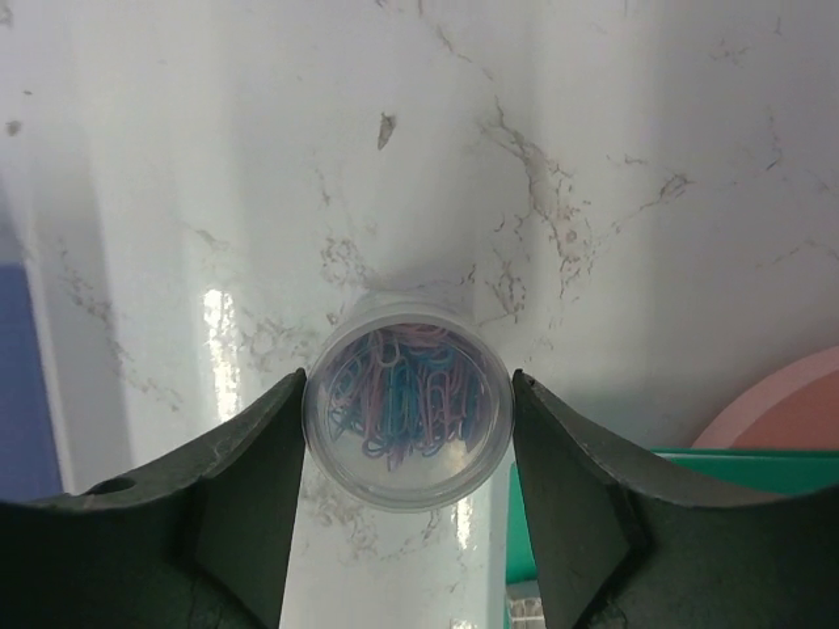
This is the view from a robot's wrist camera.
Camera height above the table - 202 mm
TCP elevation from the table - 60 mm
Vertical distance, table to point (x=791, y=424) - 30 mm
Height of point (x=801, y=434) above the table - 30 mm
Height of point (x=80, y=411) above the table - 0 mm
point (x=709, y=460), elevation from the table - 32 mm
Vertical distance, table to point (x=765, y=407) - 28 mm
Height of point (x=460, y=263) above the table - 0 mm
